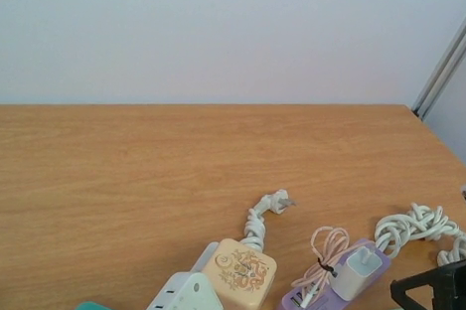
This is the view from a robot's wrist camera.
**Planning a pinch grasp: is the white charger plug seen at column 351, row 279 narrower than the 7 centimetres finger gap?**
yes

**Next: overall length of the white charger plug seen at column 351, row 279. (Unit: centimetres)**
5.8 centimetres

